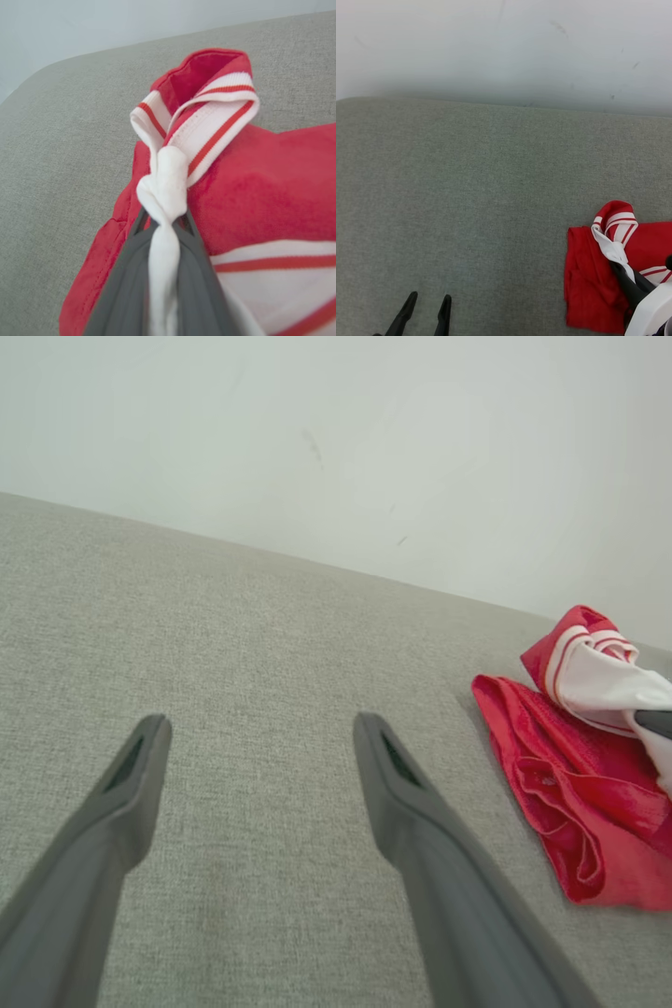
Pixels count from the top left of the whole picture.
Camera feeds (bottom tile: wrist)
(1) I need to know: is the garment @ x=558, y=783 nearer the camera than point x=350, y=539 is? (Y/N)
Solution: Y
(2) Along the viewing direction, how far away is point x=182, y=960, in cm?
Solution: Roughly 13.9 centimetres.
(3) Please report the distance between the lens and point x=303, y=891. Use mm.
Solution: Looks like 171 millimetres.
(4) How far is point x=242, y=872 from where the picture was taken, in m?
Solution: That's 0.166 metres.
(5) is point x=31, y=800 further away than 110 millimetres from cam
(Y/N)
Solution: Y
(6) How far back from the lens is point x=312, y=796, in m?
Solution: 0.204 metres from the camera.
